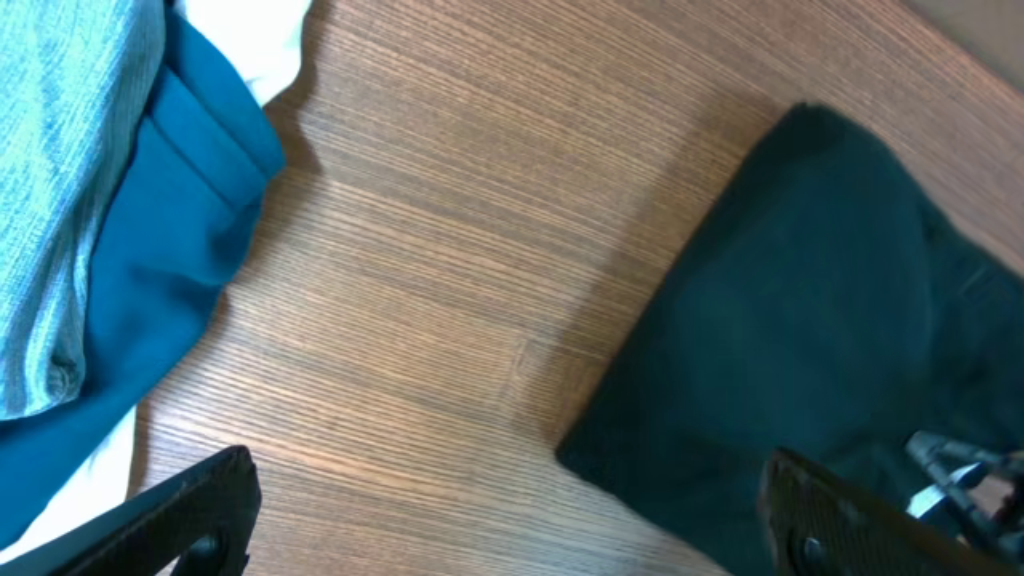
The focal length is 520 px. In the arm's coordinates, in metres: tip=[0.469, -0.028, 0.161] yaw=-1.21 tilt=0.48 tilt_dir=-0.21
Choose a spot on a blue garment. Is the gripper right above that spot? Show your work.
Blue garment: at (172, 245)
Spot straight below the gripper: (416, 338)
Gap right in the picture ~ -0.094 m
Gap up in the picture ~ 0.043 m
Picture right, in the arm's axes = (cos(yaw), sin(yaw)) = (cos(-1.21), sin(-1.21)) = (0.353, -0.936)
Picture up, in the arm's axes = (-sin(yaw), cos(yaw)) = (0.936, 0.353)
Move = gap right * picture right + gap up * picture up = -0.094 * (0.353, -0.936) + 0.043 * (0.936, 0.353) = (0.007, 0.103) m
New position = tip + move = (0.469, -0.028) + (0.007, 0.103) = (0.476, 0.075) m
Length of the move = sqrt(0.007**2 + 0.103**2) = 0.103 m
Lined up (within 0.02 m)? 0.103 >= 0.02, so no
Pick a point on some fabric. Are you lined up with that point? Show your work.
Fabric: at (253, 29)
Spot straight below the gripper: (416, 338)
Gap right in the picture ~ -0.069 m
Gap up in the picture ~ 0.133 m
Picture right, in the arm's axes = (cos(yaw), sin(yaw)) = (cos(-1.21), sin(-1.21)) = (0.353, -0.936)
Picture up, in the arm's axes = (-sin(yaw), cos(yaw)) = (0.936, 0.353)
Move = gap right * picture right + gap up * picture up = -0.069 * (0.353, -0.936) + 0.133 * (0.936, 0.353) = (0.100, 0.112) m
New position = tip + move = (0.469, -0.028) + (0.100, 0.112) = (0.569, 0.084) m
Length of the move = sqrt(0.100**2 + 0.112**2) = 0.150 m
Lined up (within 0.02 m)? 0.150 >= 0.02, so no
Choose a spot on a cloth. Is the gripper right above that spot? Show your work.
Cloth: at (826, 338)
Spot straight below the gripper: (416, 338)
Gap right in the picture ~ 0.253 m
Gap up in the picture ~ -0.008 m
Picture right, in the arm's axes = (cos(yaw), sin(yaw)) = (cos(-1.21), sin(-1.21)) = (0.353, -0.936)
Picture up, in the arm's axes = (-sin(yaw), cos(yaw)) = (0.936, 0.353)
Move = gap right * picture right + gap up * picture up = 0.253 * (0.353, -0.936) + (-0.008) * (0.936, 0.353) = (0.082, -0.240) m
New position = tip + move = (0.469, -0.028) + (0.082, -0.240) = (0.551, -0.268) m
Length of the move = sqrt(0.082**2 + (-0.240)**2) = 0.254 m
Lined up (within 0.02 m)? 0.254 >= 0.02, so no
